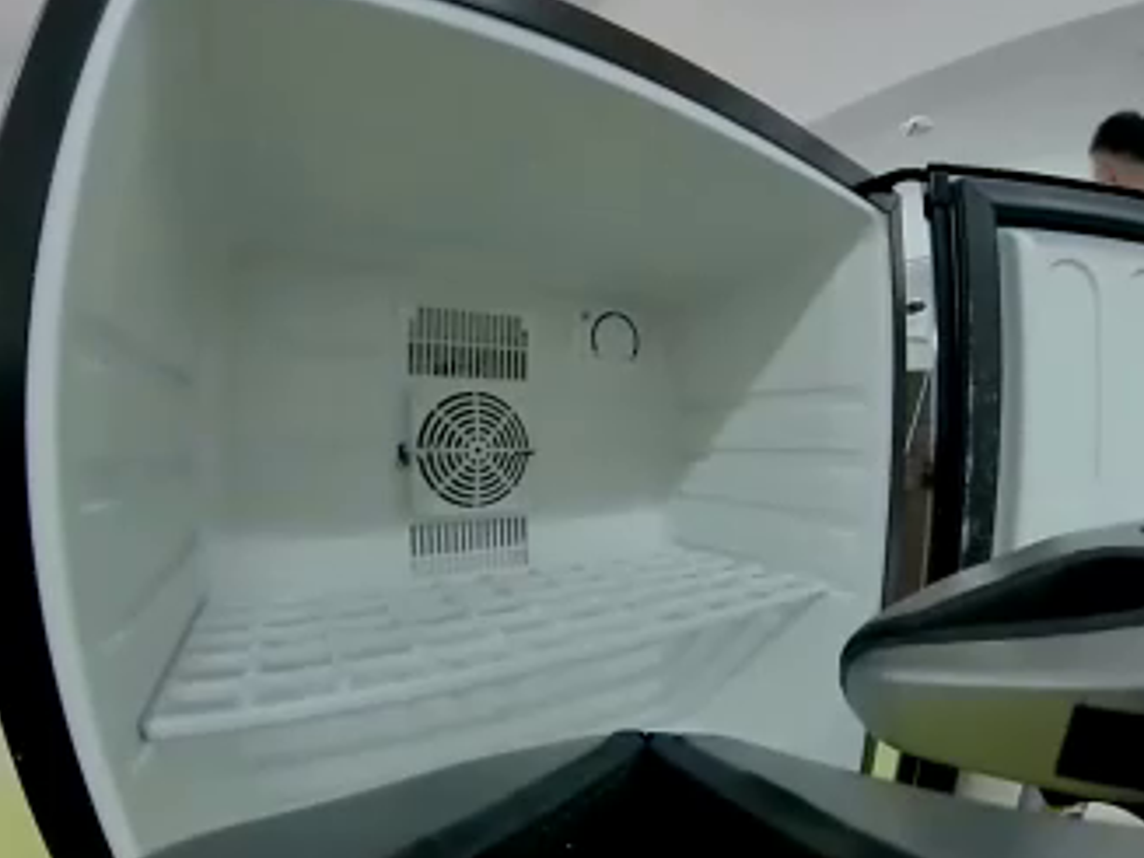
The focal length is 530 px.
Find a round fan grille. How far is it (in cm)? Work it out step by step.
Location: (474, 450)
Opposite edges: (474, 393), (474, 506)
Size in the image = 506 - 393 = 113 px
Real size ≈ 7.8 cm
Depth = focal length · real size / size in the image = 530 · 7.8 / 113 = 36.6 cm
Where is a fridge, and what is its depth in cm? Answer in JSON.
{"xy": [435, 365], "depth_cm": 34.1}
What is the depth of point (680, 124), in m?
0.20
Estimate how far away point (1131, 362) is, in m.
0.25
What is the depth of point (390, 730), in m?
0.32
